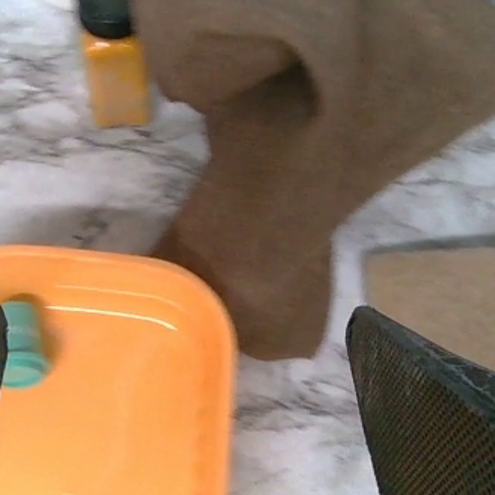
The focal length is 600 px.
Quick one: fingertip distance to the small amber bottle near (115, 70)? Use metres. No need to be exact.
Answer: 0.25 m.
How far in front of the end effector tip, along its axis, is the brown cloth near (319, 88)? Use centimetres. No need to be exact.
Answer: 14 cm.
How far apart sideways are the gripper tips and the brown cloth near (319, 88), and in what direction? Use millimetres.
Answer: Right by 64 mm.
